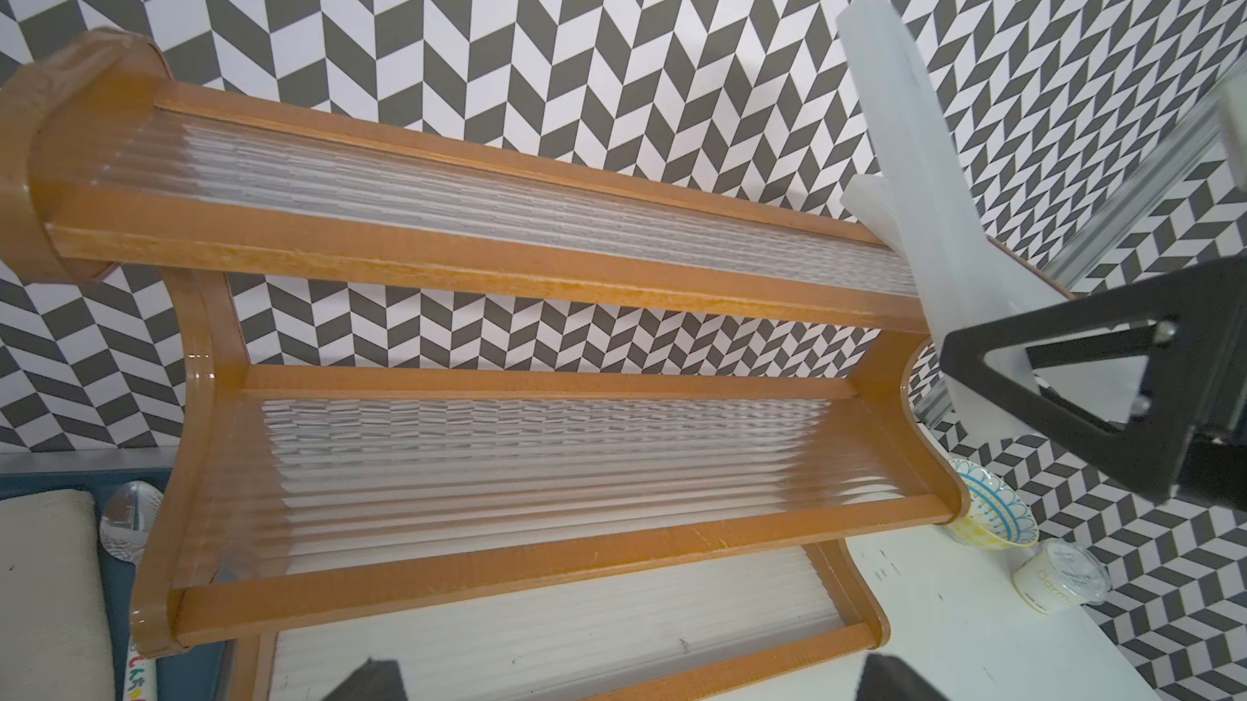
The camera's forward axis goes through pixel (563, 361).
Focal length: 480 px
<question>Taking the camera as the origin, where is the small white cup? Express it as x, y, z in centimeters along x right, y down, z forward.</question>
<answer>(49.7, 18.6, 52.9)</answer>
